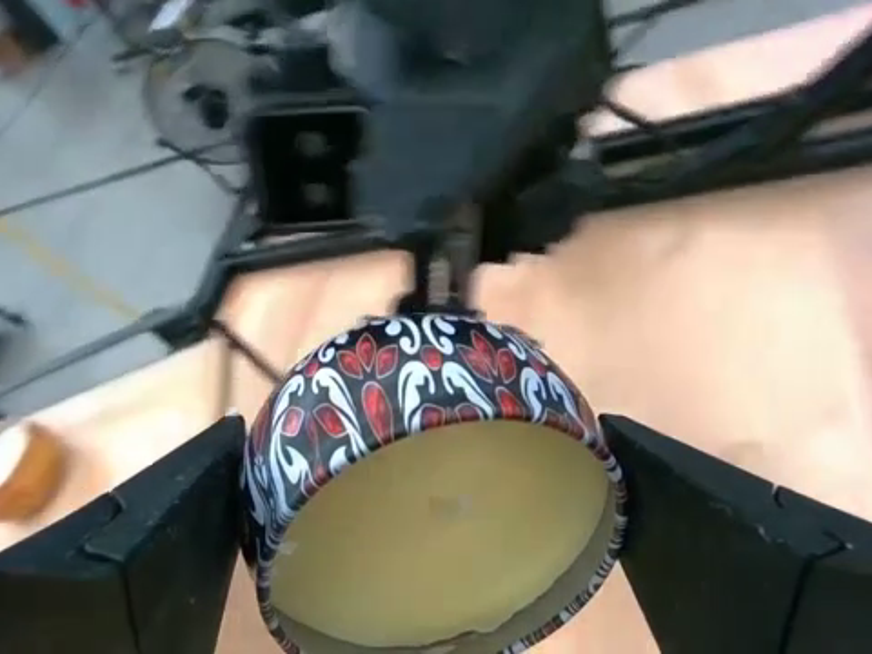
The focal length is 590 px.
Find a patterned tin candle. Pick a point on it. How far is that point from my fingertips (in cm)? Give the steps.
Where the fingertips would meet: pixel (415, 436), depth ≈ 11.0 cm
Patterned tin candle: pixel (435, 520), depth ≈ 8.8 cm
Ahead = object depth - fingertip depth = 8.8 - 11.0 = -2.2 cm
Right of the fingertips ≈ 0.1 cm
Down from the fingertips ≈ 0.9 cm
Distance = √(ahead² + right² + down²) = √((-2.2)² + 0.1² + 0.9²) = 2.4 cm
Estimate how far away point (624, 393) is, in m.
0.388
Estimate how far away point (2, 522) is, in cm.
36.5
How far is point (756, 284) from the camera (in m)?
0.388
